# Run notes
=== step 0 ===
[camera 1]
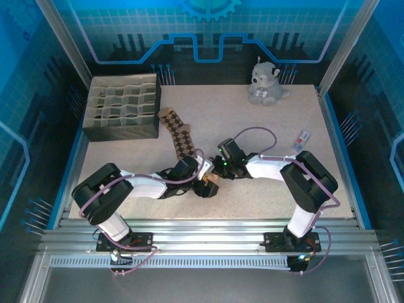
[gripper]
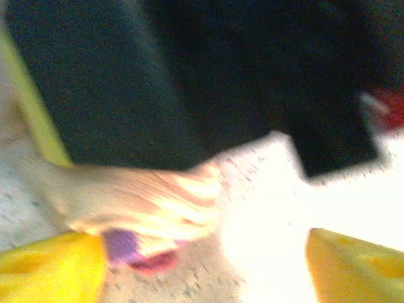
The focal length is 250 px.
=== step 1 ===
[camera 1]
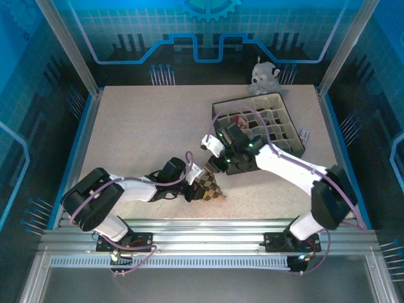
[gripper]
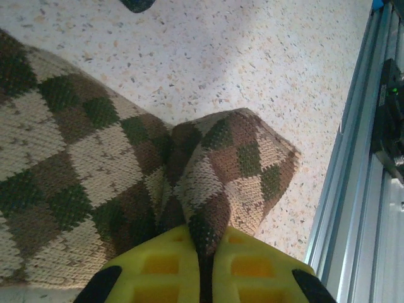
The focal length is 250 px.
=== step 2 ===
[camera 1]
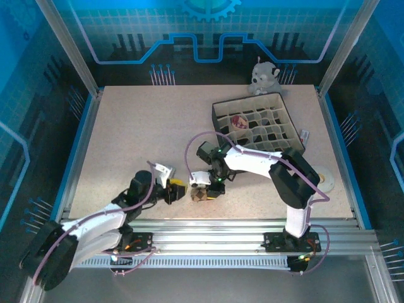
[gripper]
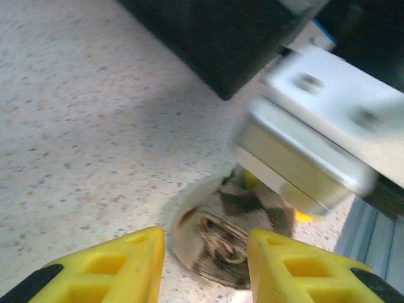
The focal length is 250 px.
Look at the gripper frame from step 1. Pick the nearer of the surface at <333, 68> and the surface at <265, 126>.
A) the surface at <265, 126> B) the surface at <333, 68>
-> A)
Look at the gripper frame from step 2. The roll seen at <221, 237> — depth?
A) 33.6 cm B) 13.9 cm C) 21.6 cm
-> B)
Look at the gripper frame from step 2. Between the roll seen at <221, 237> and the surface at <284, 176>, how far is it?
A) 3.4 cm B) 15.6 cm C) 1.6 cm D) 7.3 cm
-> D)
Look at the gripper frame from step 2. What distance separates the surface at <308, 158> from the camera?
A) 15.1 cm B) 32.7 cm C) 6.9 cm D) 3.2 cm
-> C)
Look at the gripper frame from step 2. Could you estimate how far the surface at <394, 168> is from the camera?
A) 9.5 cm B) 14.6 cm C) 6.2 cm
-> C)
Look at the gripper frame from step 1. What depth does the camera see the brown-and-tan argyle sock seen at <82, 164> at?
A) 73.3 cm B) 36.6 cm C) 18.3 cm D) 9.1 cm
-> D)
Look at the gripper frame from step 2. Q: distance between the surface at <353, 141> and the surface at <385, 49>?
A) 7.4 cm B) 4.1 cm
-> A)
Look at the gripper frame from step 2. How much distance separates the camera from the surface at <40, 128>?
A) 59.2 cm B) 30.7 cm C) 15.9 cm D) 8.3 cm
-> C)
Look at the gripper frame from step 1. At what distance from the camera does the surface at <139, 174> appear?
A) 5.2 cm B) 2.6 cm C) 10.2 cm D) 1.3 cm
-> C)
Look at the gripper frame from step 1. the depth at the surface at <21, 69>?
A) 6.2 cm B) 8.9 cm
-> B)
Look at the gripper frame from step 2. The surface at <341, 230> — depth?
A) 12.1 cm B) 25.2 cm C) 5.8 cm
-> B)
